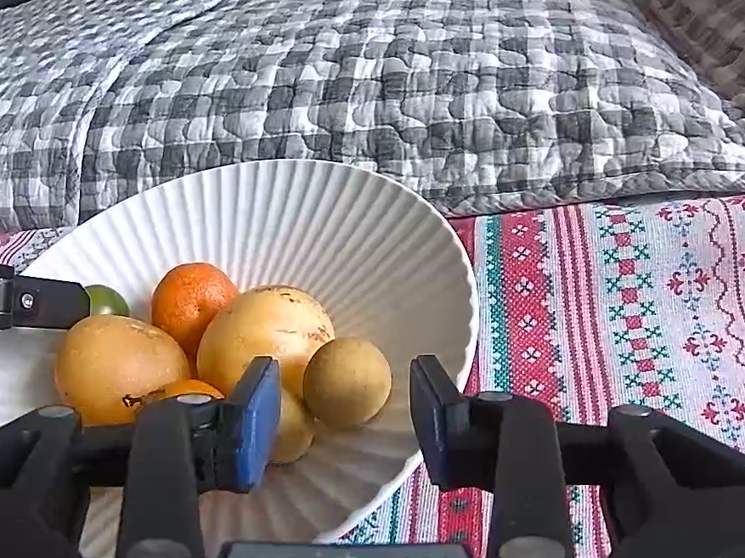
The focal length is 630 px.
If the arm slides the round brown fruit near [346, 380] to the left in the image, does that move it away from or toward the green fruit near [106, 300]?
toward

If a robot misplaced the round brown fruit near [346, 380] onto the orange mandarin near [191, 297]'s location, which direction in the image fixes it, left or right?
right

